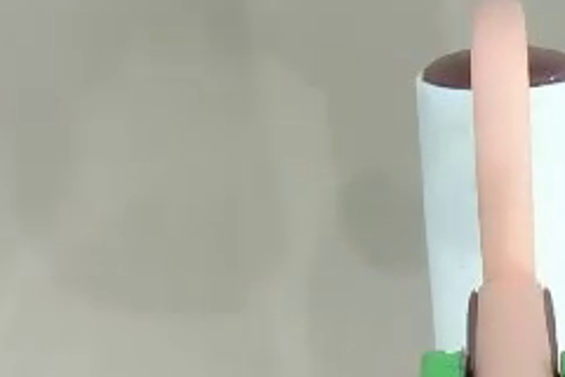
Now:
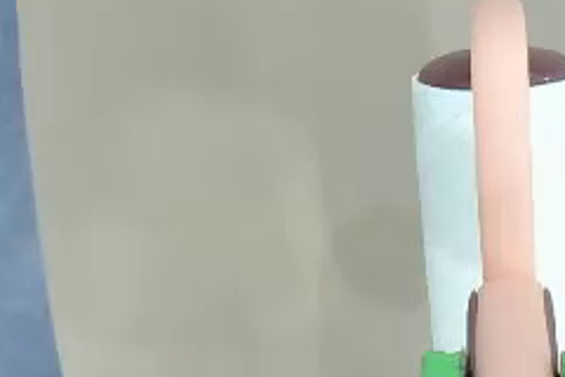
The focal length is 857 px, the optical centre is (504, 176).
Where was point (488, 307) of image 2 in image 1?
moved
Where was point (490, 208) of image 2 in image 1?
moved
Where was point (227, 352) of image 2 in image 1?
out of view
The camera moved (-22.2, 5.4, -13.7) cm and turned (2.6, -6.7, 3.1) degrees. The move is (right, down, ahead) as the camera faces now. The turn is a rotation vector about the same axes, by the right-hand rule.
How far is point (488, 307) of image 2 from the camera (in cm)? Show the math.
Same point in image 1: it moved, so can't triangulate
Estimated depth: about 15.7 cm
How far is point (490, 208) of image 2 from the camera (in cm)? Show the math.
Same point in image 1: it moved, so can't triangulate
Estimated depth: about 16.7 cm
